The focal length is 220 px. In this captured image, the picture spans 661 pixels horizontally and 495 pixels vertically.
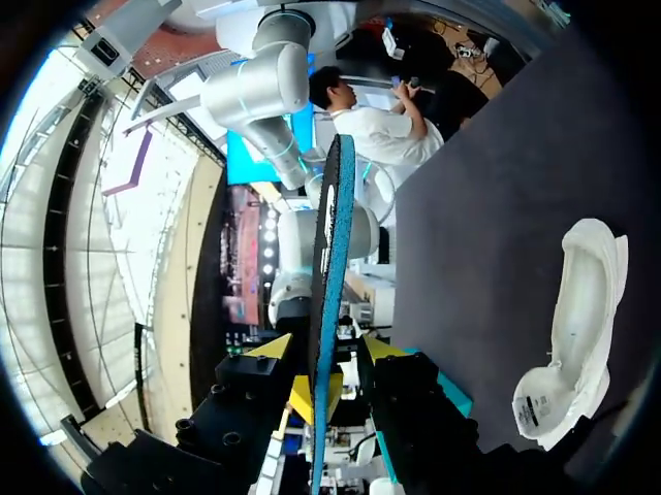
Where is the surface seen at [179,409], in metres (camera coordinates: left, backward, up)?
(3.581, -3.261, -3.787)

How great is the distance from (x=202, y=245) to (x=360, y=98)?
4.98 meters

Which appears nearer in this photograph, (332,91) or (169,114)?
(332,91)

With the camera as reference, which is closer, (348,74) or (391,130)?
(391,130)

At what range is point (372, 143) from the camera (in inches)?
35.98

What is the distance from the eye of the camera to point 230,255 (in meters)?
5.75

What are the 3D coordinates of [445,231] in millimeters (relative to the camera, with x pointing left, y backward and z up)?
(-326, -545, 58)

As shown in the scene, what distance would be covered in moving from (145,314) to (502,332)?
5576 mm

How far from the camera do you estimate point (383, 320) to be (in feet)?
8.17

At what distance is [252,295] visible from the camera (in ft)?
18.79

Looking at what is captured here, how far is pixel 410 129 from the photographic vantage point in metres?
0.83

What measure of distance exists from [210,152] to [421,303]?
20.274 ft

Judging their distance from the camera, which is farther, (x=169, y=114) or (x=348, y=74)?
(x=169, y=114)

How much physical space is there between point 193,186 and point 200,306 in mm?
3158

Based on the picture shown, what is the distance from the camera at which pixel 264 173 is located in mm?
1476

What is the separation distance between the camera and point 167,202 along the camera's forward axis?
4054 mm

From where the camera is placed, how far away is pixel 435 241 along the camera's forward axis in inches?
23.88

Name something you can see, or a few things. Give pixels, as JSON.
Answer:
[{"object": "insole", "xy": [333, 310]}]
